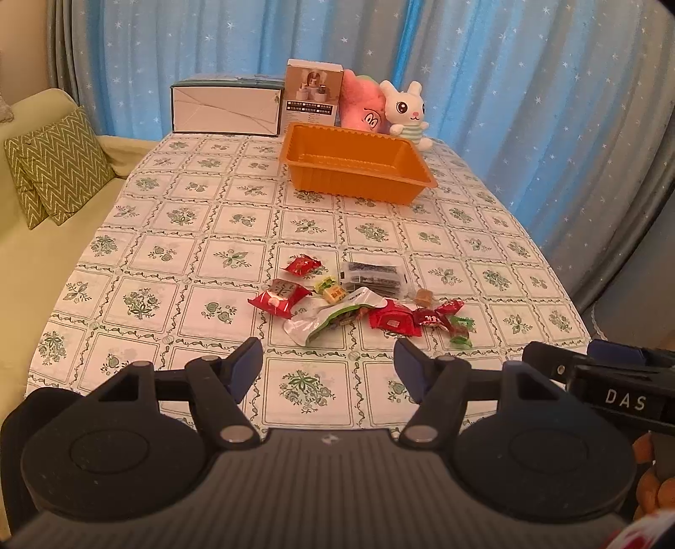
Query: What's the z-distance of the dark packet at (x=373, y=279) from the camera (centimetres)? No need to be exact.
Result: Roughly 40 centimetres from the viewpoint.
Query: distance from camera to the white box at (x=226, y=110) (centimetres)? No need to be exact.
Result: About 66 centimetres.
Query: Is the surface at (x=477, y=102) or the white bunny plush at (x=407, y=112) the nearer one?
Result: The nearer one is the white bunny plush at (x=407, y=112).
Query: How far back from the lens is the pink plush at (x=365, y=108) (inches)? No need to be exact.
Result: Somewhere near 28 inches.
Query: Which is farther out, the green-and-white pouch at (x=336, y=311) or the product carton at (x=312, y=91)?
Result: Farther: the product carton
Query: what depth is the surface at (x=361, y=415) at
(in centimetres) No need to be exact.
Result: Roughly 29 centimetres from the viewpoint.
